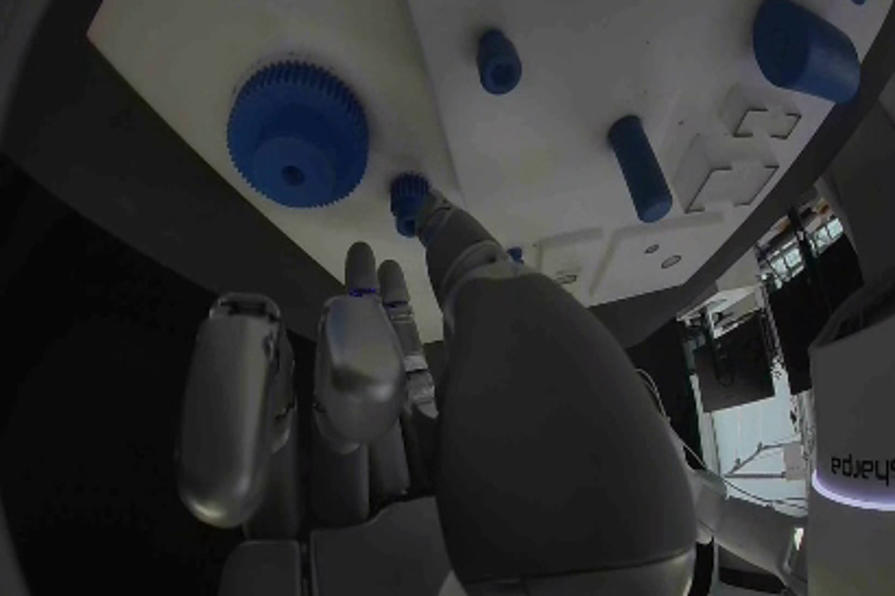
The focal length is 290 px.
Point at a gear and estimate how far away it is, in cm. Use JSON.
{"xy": [293, 127], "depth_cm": 8.8}
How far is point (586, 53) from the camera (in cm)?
8.2
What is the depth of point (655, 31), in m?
0.072
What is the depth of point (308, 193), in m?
0.113
